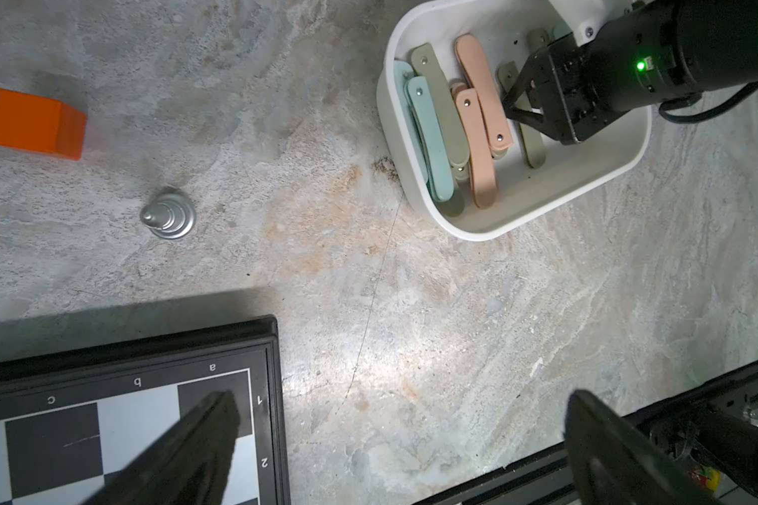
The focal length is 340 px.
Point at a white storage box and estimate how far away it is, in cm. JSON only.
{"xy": [521, 216], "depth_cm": 26.0}
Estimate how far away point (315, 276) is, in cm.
26.9
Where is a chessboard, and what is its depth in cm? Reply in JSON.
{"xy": [78, 430], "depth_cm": 18.6}
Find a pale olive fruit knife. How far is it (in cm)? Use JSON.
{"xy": [534, 151], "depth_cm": 33.3}
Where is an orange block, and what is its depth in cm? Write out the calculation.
Pixel: (36, 121)
Endpoints: (32, 151), (43, 97)
Span in pixels = √((43 − 32)² + (151 − 97)²) = 55 px
Physical span ≈ 2.9 cm
Depth = focal length × physical span ÷ span in pixels = 340 × 2.9 ÷ 55 = 17.9 cm
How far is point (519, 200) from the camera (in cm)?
29.8
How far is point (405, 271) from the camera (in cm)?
29.6
